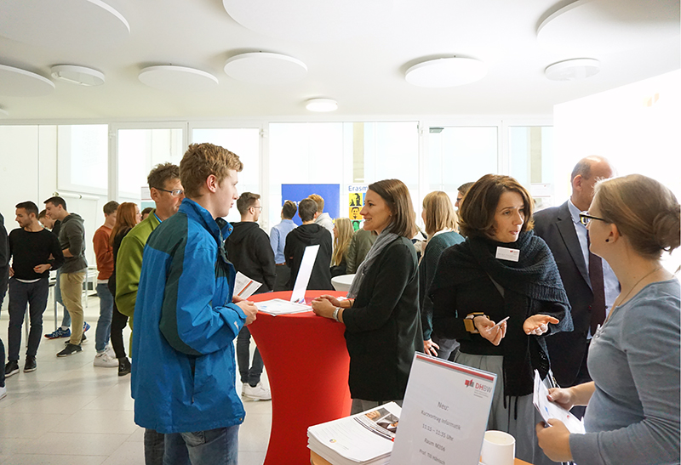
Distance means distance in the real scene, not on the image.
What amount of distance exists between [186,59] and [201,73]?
0.20 meters

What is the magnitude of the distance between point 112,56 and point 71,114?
10.2ft

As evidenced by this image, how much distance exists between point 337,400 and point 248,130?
5.75m

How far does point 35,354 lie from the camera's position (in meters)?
4.36

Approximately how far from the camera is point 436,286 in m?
1.79

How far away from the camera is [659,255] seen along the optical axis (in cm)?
101

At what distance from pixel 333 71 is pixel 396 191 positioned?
3.47m

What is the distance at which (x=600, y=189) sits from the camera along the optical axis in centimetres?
109

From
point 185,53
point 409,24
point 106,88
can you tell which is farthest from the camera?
point 106,88

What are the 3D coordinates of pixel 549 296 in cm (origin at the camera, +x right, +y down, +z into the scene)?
(82, 25, 166)

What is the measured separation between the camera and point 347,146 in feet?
23.1

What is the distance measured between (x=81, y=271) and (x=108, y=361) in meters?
1.28

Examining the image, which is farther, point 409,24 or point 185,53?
point 185,53

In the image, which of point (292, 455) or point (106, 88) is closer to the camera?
point (292, 455)

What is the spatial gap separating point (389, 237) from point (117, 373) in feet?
12.2

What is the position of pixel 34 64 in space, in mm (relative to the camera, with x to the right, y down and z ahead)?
(-3488, -1921, 4809)

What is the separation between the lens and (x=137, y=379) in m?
1.44

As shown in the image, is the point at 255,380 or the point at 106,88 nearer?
the point at 255,380

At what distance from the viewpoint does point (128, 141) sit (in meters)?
7.16

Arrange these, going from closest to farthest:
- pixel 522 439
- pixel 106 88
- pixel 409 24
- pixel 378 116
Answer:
1. pixel 522 439
2. pixel 409 24
3. pixel 106 88
4. pixel 378 116

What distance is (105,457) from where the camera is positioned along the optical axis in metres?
2.71

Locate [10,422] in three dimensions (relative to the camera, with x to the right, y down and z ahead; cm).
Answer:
(-249, 144, 319)

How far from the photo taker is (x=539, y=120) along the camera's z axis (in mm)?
6926
